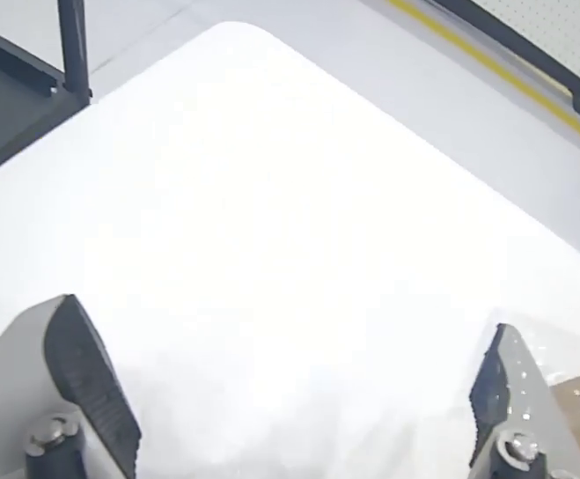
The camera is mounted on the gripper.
Query: please estimate depth for the spot at (48, 231)
Tell me briefly.
Result: Roughly 0.195 m.
Query: Which is farther from the spot the photo was taken from, the spot at (466, 1) or the spot at (483, 231)? Tell me briefly.
Result: The spot at (466, 1) is further away.
Query: Find out if the spot at (43, 256) is farther than 0.42 m from the camera
Result: no
Query: How far away does the spot at (523, 155) sit from the point where this was shot? Tell me briefly.
Result: About 1.677 m from the camera.
